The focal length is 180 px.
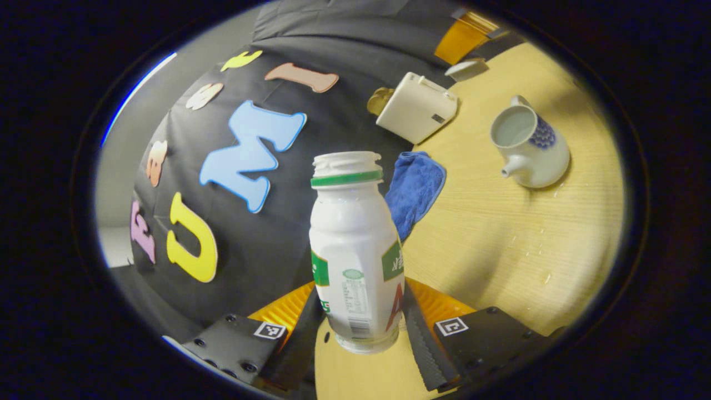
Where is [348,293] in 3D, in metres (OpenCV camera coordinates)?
(-0.004, 0.054, 0.083)

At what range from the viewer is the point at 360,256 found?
0.079 metres

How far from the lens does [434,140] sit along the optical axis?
17.67 inches

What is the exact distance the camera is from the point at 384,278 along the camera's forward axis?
8.5 centimetres

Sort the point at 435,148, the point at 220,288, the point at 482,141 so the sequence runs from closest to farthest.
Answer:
the point at 482,141 < the point at 435,148 < the point at 220,288

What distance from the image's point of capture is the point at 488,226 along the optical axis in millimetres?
169

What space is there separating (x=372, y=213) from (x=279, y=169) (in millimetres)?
514

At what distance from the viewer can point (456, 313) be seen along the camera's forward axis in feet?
0.230

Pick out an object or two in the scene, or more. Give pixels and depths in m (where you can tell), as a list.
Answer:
- water bottle (355,250)
- table (500,233): 0.146 m
- teapot (530,147)

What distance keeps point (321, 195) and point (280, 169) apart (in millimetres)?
495

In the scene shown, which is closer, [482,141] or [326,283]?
[326,283]

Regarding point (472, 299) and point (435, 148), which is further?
point (435, 148)

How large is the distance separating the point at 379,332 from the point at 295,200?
491mm

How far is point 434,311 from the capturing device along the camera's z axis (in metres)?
0.077

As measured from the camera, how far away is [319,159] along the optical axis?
84 millimetres

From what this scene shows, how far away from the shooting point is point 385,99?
1.346 feet

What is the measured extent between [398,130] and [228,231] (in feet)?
2.283

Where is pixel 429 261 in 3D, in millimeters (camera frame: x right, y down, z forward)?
(113, 102, 245)
